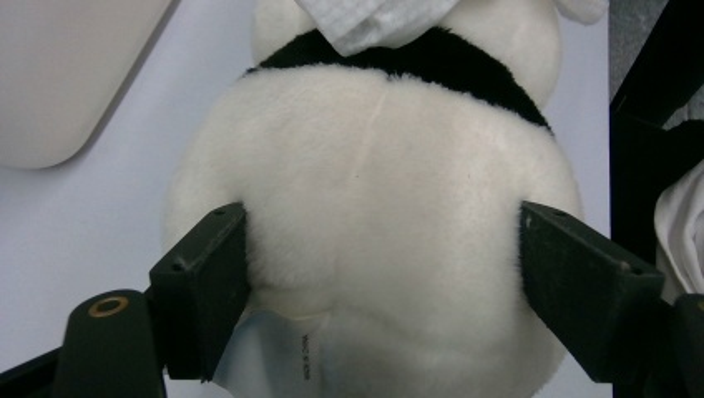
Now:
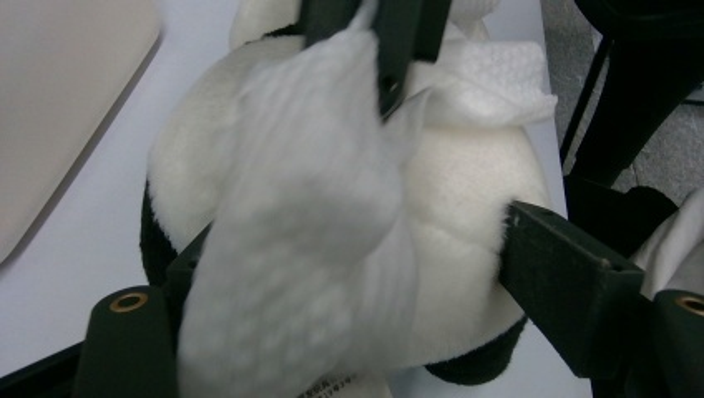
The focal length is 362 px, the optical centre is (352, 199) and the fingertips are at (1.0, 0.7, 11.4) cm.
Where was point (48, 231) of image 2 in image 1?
[113, 130]
